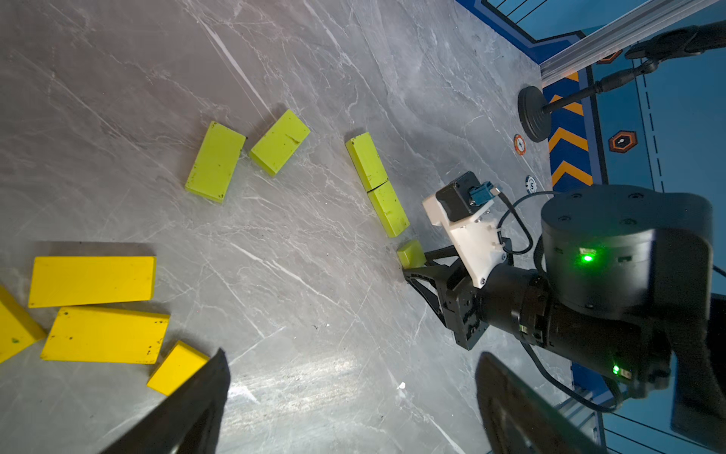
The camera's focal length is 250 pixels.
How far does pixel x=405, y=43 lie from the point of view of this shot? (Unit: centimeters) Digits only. 38
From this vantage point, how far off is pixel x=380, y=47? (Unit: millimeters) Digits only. 351
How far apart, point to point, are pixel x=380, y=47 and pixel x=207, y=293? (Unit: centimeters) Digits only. 35
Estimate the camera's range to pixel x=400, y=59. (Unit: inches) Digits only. 14
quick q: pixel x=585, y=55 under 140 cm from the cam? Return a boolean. true
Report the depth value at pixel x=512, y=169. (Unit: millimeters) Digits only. 492
